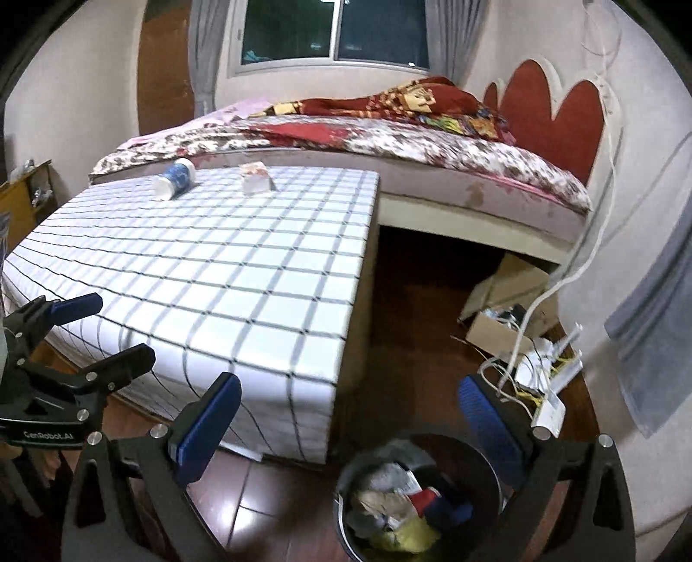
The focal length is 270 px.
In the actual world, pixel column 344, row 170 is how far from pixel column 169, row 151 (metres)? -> 0.592 metres
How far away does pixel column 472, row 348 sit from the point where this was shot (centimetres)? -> 75.7 centimetres
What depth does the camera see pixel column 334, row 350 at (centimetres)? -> 19.0 centimetres
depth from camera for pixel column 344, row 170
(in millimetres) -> 554 millimetres
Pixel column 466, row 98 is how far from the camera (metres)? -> 0.997 metres
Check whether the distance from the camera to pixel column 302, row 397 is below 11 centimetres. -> no
